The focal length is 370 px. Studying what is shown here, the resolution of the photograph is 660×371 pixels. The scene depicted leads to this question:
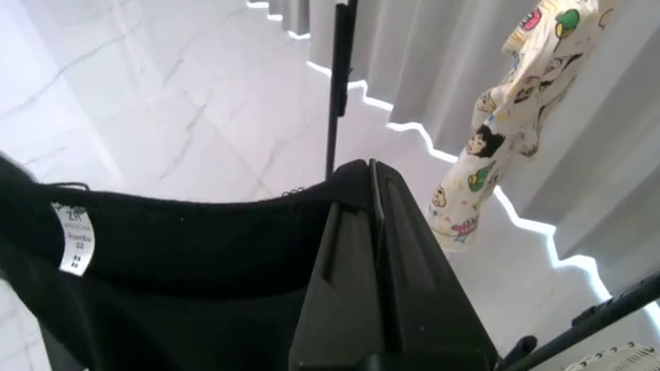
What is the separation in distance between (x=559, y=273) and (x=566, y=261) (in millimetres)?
47

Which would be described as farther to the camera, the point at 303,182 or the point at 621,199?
the point at 303,182

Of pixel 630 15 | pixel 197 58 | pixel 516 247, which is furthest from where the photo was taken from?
pixel 197 58

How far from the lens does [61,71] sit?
1696 millimetres

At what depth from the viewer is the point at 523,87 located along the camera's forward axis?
1.670 feet

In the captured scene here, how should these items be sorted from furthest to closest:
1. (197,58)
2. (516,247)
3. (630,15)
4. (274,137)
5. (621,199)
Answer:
(197,58)
(274,137)
(516,247)
(621,199)
(630,15)

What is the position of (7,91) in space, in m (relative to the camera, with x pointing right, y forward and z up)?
(-1.374, 1.597, 0.403)

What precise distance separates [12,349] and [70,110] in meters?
0.958

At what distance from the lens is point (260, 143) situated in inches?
58.31

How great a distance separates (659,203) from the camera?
95.4cm

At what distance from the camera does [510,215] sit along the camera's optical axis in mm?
1314

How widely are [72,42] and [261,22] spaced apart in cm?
92.9

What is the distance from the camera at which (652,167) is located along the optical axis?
3.035 feet

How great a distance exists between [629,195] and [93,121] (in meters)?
1.860

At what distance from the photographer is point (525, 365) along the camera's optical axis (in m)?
0.793

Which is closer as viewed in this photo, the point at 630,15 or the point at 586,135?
the point at 630,15

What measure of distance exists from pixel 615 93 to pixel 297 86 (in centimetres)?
119.3

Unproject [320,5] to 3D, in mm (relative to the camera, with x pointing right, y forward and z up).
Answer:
(-45, 1671, 812)

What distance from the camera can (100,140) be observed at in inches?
56.92

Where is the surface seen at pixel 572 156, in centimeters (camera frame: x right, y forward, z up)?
(71.3, 108.1, 8.6)

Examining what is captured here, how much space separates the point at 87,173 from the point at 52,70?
71.4cm

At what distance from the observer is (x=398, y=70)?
149.2 centimetres

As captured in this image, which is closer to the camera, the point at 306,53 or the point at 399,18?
the point at 399,18
